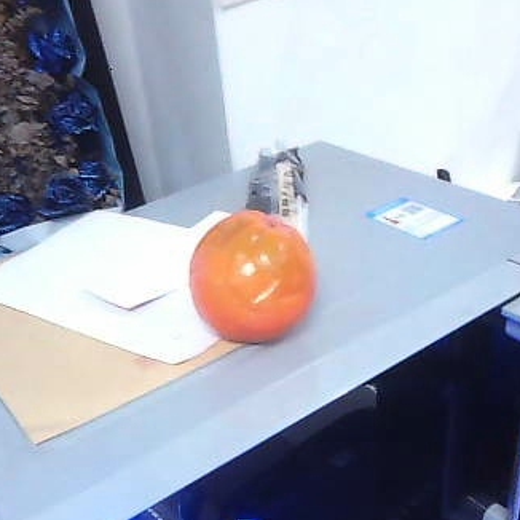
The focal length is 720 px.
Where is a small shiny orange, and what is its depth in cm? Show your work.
Pixel: (251, 268)
Endpoints: (207, 322), (297, 232)
Span in pixels = sqrt((297 - 207)**2 + (322 - 232)**2) = 127 px
True span ~ 7.6 cm
Distance from the camera = focal length * true span / span in pixels = 720 * 7.6 / 127 = 43.1 cm
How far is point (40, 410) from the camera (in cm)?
41.1
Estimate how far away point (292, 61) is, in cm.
82.1
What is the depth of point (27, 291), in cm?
52.1
